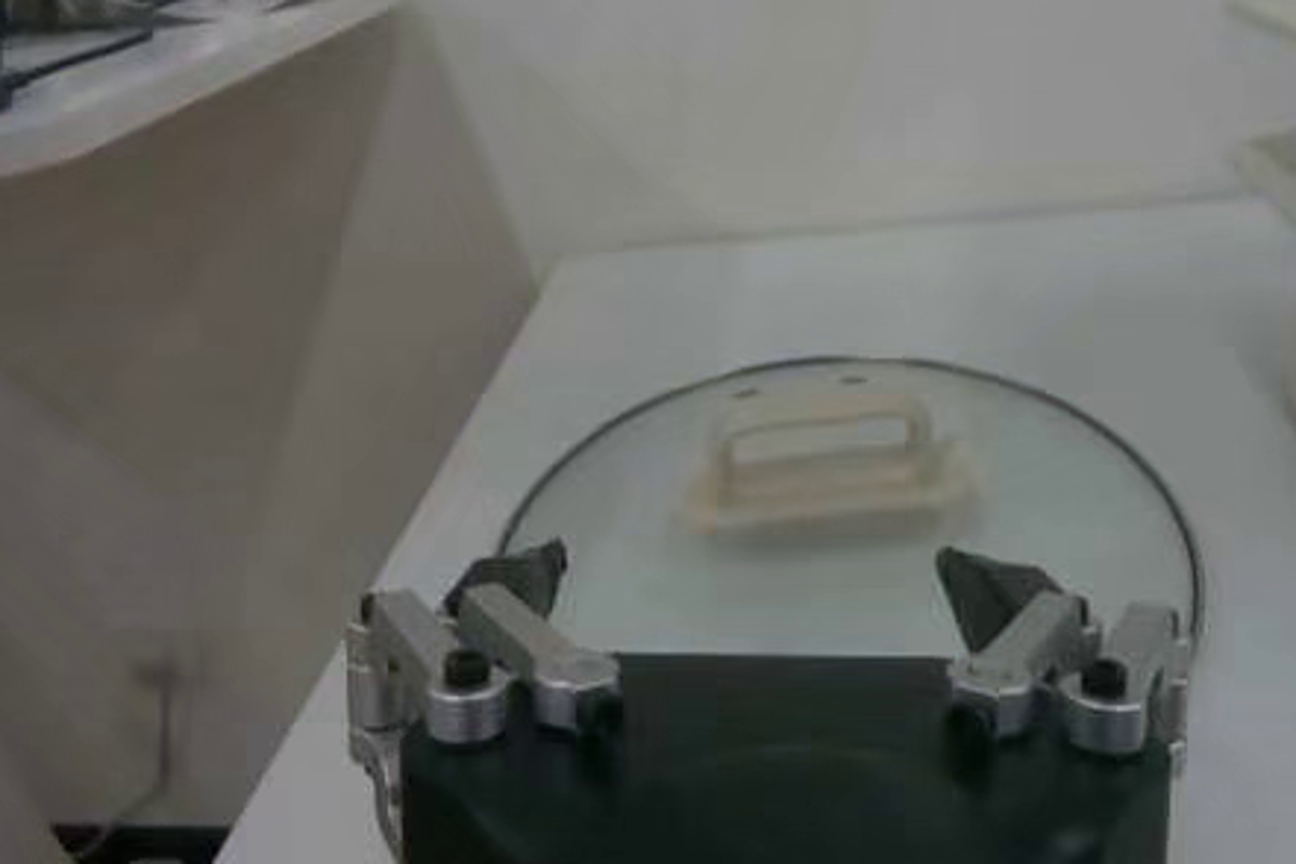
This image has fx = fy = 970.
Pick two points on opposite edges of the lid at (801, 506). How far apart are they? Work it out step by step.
True size ≈ 28.0 cm
Endpoints: (521, 506), (1176, 506)
Size in the image = 1176 - 521 = 655 px
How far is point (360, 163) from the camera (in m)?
0.686
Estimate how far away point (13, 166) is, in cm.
34.8
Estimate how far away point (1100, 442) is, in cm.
42.9
